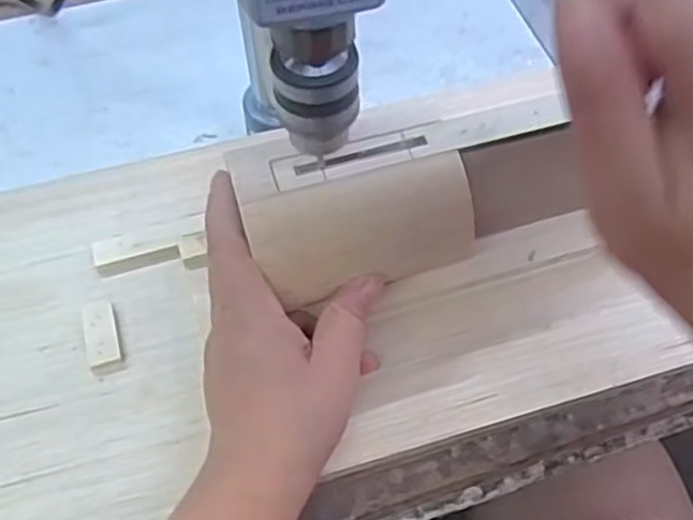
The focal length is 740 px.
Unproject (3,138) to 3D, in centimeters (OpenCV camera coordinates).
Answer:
(-22.5, -8.0, 49.2)

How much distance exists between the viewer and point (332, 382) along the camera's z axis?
311 mm

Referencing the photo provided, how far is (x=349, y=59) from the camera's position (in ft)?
0.895

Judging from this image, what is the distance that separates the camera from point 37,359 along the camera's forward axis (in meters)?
0.368

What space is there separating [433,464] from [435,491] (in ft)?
0.045

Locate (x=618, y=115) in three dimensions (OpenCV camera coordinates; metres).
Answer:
(0.071, -0.038, 0.194)

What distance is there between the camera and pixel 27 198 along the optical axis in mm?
429

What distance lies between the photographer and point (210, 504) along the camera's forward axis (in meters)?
0.274

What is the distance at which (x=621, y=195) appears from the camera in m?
0.202

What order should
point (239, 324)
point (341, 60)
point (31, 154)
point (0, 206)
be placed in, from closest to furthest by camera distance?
point (341, 60), point (239, 324), point (0, 206), point (31, 154)

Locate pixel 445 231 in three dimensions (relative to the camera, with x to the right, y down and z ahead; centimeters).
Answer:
(4.5, -1.3, 33.3)

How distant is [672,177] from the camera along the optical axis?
0.196 meters

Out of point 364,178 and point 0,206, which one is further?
point 0,206

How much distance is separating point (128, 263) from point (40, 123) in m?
0.166

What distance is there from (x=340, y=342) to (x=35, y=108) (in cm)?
31.4

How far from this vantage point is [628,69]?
7.44 inches

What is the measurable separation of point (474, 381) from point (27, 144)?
32.9 centimetres

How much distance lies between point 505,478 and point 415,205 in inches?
6.84

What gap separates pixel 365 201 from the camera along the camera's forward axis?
323 mm

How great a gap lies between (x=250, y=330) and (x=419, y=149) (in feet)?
0.360

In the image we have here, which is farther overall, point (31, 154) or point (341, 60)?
point (31, 154)

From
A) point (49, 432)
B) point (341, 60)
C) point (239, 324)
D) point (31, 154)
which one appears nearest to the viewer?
point (341, 60)
